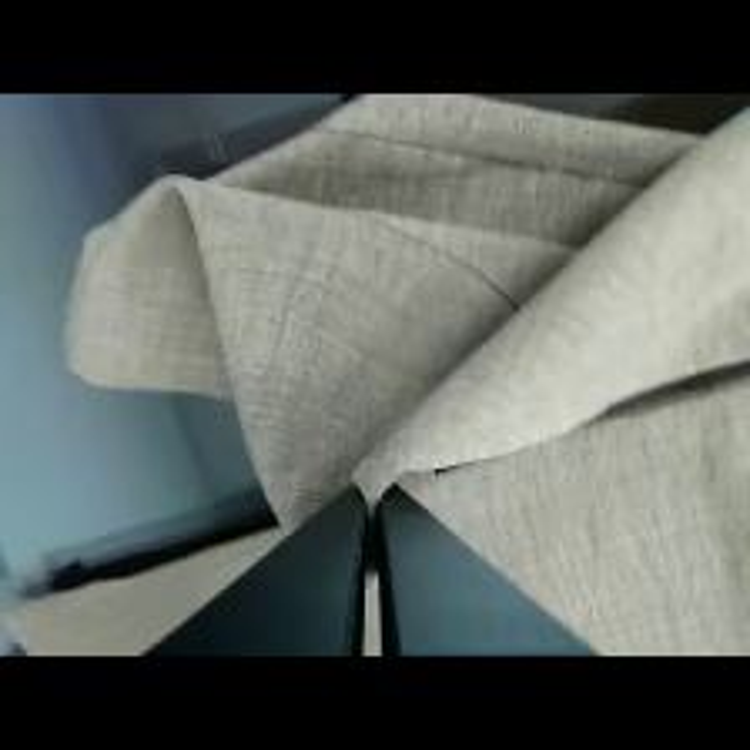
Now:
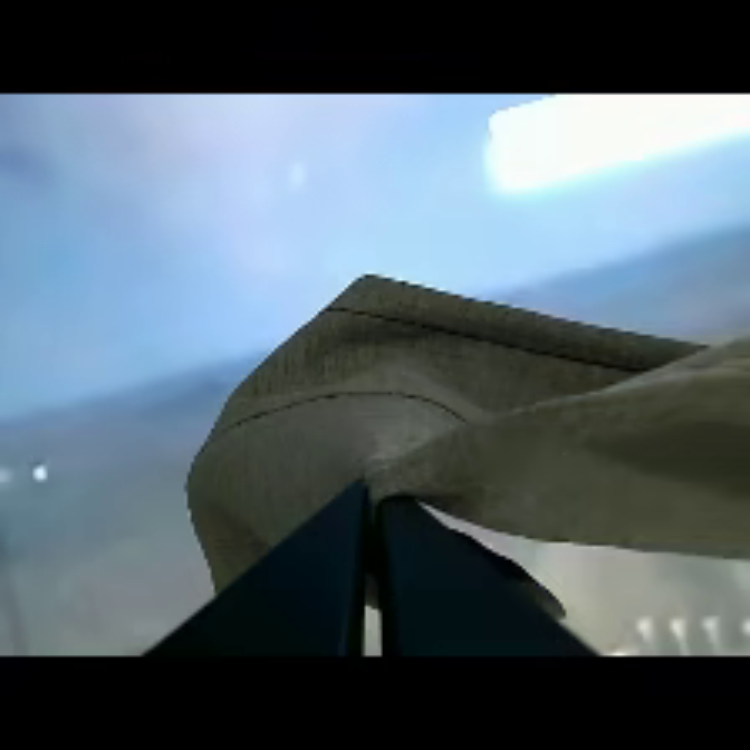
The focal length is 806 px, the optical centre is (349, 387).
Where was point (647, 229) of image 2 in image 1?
out of view
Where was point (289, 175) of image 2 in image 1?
out of view
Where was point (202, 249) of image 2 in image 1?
out of view
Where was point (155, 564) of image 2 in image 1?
out of view
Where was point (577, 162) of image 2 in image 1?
out of view
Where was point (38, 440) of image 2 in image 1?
out of view
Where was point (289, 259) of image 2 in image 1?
out of view
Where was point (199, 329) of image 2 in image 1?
out of view
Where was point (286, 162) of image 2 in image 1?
out of view
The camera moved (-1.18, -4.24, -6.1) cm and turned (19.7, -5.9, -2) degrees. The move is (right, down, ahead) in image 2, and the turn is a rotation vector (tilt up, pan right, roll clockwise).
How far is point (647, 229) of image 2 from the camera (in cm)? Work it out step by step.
In image 1: out of view, so can't triangulate
Depth by eye ≈ 33.3 cm
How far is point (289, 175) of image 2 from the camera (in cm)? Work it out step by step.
In image 1: out of view, so can't triangulate
Depth by eye ≈ 35.6 cm
